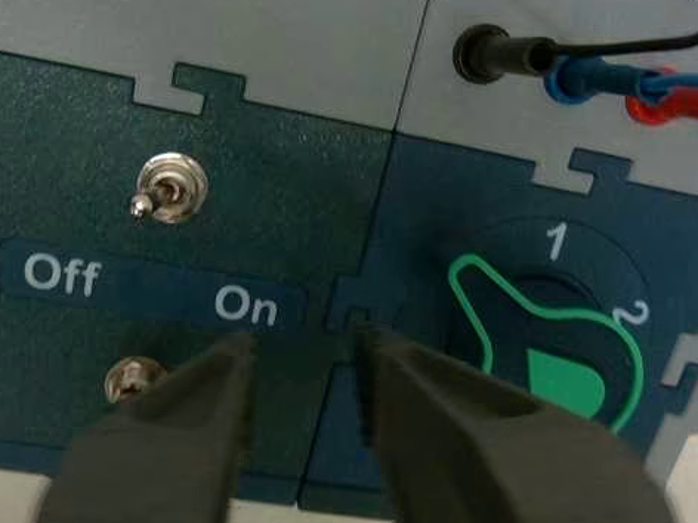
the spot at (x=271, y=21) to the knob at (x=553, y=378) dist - 10.5 centimeters
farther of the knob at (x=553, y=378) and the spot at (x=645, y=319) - the spot at (x=645, y=319)
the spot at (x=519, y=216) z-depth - 16.4 centimeters
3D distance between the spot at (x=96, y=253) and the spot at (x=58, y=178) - 2.0 centimeters
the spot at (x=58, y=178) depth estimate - 13.8 centimeters
